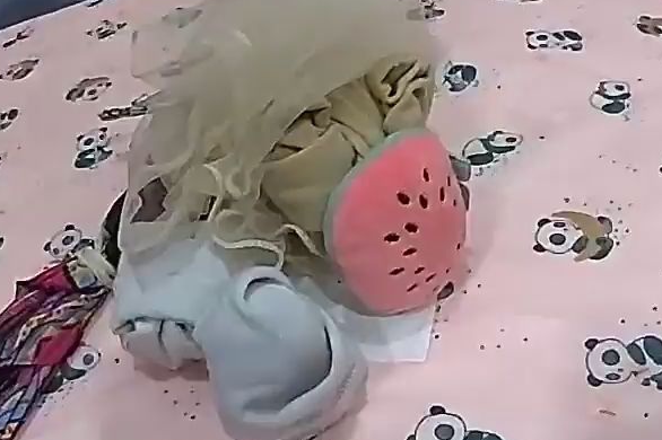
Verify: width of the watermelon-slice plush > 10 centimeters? no
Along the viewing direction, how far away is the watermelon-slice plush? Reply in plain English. The camera is 23.5 centimeters from the watermelon-slice plush.
